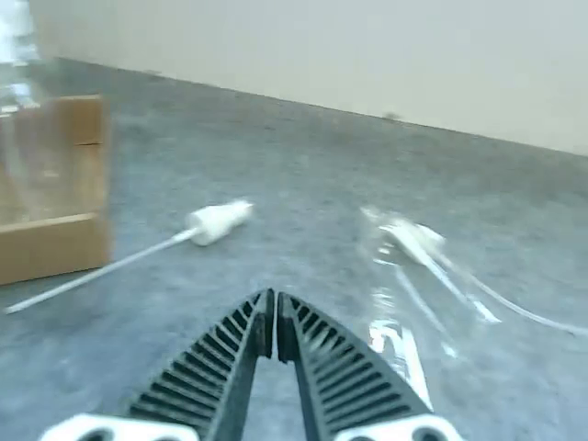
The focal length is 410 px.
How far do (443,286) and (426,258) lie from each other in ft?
0.08

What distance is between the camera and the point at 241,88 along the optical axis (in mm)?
448

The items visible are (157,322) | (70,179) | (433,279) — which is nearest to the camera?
(157,322)

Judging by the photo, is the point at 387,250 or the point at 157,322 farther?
the point at 387,250

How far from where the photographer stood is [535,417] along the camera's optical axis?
0.21 metres

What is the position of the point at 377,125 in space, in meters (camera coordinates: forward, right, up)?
(0.421, 0.074, 0.097)

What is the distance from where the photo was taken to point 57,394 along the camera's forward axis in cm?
19.2

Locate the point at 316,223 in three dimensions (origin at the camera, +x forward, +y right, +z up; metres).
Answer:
(0.301, 0.009, -0.002)

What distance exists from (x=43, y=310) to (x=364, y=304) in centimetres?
17.9

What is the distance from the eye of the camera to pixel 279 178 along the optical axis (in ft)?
1.11

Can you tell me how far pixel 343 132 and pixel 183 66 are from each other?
0.628ft

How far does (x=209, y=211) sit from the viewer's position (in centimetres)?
27.0

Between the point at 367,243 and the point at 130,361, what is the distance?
6.48 inches

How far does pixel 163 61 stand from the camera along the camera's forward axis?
448 mm

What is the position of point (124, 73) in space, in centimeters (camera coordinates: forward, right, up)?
(45.2, -19.6, 16.0)

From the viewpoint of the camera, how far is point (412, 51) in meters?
0.39

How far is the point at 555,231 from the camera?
322 mm

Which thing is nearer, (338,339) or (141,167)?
(338,339)

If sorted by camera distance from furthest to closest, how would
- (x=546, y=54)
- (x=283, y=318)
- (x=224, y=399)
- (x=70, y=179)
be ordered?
(x=546, y=54) → (x=70, y=179) → (x=283, y=318) → (x=224, y=399)

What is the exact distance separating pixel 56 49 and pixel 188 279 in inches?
14.82

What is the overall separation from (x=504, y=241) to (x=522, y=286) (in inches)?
1.71

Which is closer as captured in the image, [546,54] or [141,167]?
[141,167]

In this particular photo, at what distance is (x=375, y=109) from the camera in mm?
433
